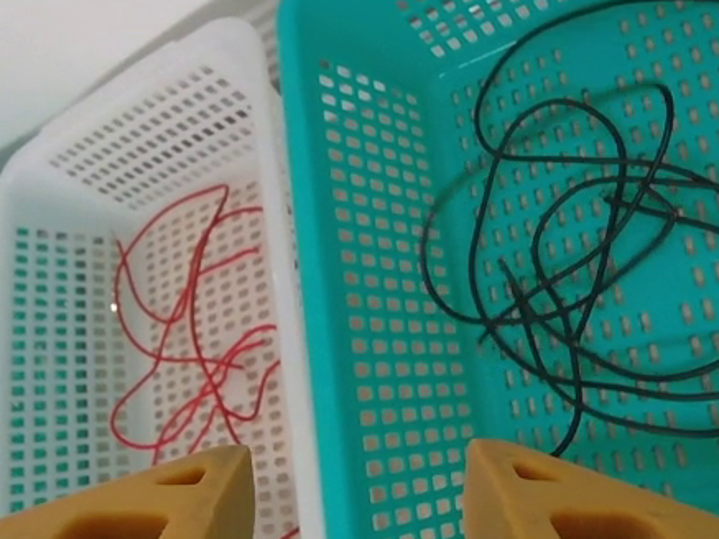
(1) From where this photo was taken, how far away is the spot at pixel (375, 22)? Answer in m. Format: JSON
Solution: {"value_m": 0.35}
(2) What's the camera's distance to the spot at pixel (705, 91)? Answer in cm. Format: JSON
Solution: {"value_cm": 31}
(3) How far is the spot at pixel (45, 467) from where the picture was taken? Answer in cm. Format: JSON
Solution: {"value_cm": 44}
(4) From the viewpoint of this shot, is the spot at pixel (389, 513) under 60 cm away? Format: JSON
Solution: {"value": true}
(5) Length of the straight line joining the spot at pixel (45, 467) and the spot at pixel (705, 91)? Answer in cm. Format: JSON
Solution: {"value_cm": 45}
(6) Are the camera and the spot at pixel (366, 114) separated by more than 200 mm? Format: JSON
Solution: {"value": true}
